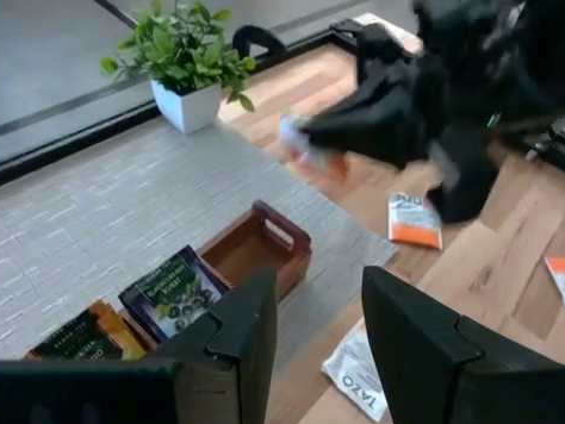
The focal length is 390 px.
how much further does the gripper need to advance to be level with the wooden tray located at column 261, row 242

28.0 cm

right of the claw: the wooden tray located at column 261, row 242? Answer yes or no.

No

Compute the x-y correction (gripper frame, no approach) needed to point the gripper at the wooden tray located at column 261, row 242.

4.4 cm to the left and 10.9 cm down

